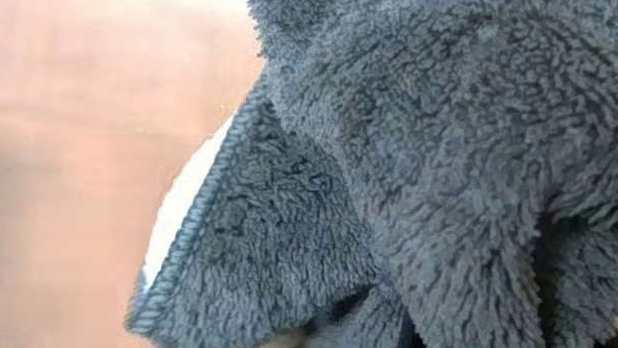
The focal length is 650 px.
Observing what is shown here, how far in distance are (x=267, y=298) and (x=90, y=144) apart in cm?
6.5

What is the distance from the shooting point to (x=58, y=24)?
173mm

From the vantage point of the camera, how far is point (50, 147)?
6.57 inches

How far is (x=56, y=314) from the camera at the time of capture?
0.593 feet

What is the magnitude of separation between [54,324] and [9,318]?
1.1 cm

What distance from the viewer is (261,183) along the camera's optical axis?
0.123 meters

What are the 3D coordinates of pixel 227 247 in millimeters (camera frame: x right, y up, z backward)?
(-14, -13, -122)

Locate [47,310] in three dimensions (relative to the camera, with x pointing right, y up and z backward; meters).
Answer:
(-0.065, -0.035, -0.181)

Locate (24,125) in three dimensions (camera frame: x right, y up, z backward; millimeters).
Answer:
(-63, 10, -166)

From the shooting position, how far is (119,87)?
0.164 meters

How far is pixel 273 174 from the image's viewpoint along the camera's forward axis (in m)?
0.123

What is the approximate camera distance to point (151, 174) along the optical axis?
0.162 metres

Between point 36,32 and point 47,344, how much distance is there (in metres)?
0.078

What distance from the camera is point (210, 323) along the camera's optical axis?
12.4cm

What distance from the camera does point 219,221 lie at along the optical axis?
123 mm
